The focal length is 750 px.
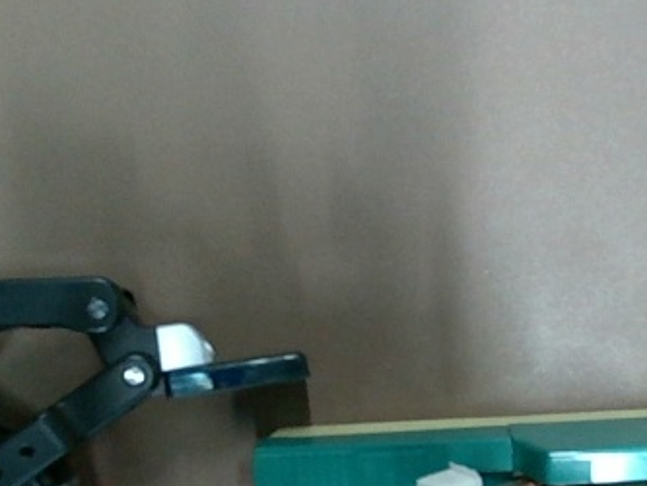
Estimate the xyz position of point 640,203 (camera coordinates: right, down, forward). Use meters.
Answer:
(0.092, -0.012, 0.211)

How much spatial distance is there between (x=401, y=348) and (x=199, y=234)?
0.070 meters

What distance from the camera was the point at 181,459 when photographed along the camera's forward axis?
0.228 meters

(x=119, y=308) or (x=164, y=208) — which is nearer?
(x=119, y=308)

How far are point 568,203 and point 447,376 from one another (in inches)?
2.42

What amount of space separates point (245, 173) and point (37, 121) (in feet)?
0.217

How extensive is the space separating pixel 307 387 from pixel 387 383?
2.4 centimetres

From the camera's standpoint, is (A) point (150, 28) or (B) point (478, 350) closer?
(B) point (478, 350)

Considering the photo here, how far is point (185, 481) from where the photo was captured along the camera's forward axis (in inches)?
8.95

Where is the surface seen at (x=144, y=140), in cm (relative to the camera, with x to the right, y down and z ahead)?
(-5.3, -3.0, 23.8)

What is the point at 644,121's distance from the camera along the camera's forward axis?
21.3 centimetres

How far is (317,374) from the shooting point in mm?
223

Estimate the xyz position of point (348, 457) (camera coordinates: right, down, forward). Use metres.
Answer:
(0.006, 0.055, 0.187)

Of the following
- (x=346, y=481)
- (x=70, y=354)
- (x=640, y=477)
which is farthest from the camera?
(x=70, y=354)

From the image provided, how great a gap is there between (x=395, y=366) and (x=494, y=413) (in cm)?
3.2

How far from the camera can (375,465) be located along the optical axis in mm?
186

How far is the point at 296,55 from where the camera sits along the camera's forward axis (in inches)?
9.13

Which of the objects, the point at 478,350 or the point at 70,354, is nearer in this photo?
the point at 478,350

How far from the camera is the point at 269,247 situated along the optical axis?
0.229 metres

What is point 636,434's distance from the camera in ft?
0.569

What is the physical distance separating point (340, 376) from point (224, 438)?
4.0cm

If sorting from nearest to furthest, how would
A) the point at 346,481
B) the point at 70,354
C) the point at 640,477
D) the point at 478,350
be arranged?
1. the point at 640,477
2. the point at 346,481
3. the point at 478,350
4. the point at 70,354

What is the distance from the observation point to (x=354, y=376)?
22.1 cm
